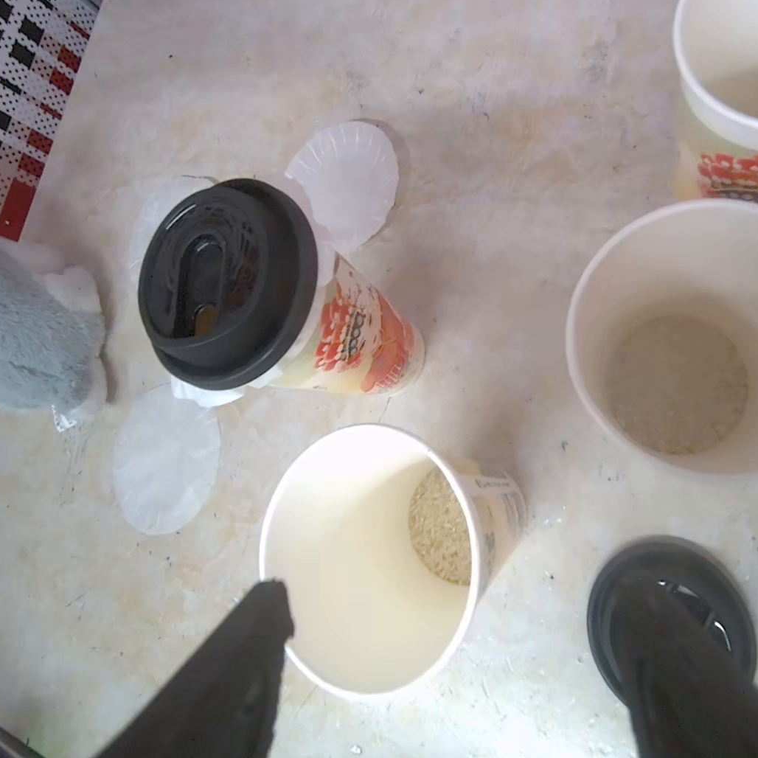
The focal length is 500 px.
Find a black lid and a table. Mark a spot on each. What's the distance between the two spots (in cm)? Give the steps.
Black lid: at (225, 279), depth ≈ 20.6 cm
Table: at (502, 96), depth ≈ 40.5 cm
Difference in the image plane ≈ 21.2 cm
Depth difference = 40.5 − 20.6 = 19.9 cm
Distance = √(difference in the image plane² + depth difference²) = √(21.2² + 19.9²) = 29.1 cm
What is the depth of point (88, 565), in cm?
43.4
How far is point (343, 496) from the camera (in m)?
0.231
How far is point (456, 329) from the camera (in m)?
0.374
